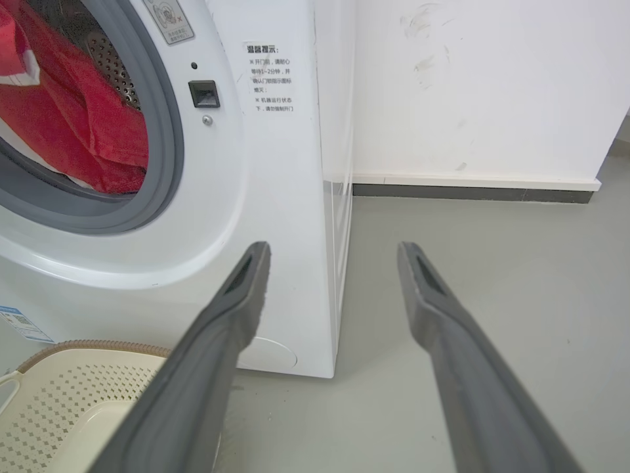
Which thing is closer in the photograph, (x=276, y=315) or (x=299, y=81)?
(x=299, y=81)

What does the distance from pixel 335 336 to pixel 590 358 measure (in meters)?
0.476

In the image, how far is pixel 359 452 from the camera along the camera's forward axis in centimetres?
48.2

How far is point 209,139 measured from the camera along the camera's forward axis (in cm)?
30.3

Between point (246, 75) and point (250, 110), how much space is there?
2.6cm

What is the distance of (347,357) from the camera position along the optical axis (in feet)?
1.980

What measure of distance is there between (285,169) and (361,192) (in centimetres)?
73.3

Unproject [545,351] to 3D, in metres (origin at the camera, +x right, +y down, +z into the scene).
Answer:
(0.427, 0.214, 0.570)

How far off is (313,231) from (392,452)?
0.382 m

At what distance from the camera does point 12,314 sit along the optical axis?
575 millimetres

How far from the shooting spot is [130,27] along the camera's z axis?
24.9 centimetres

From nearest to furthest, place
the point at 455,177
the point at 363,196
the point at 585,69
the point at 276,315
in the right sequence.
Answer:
the point at 276,315
the point at 585,69
the point at 455,177
the point at 363,196

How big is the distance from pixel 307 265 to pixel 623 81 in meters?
0.862

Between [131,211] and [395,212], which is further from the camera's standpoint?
[395,212]

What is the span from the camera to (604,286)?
2.174 feet

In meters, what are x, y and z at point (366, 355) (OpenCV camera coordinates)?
(0.097, 0.224, 0.603)

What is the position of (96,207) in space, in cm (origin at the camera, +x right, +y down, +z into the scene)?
(-28.7, -3.8, 42.9)

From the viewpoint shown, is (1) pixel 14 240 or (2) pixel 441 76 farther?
(2) pixel 441 76

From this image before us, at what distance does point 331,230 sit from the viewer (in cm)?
37.6

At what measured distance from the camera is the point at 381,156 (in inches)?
36.05

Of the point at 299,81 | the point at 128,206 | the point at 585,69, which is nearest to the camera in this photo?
the point at 299,81

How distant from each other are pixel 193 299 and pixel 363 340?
33.9cm

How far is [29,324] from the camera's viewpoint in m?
0.590
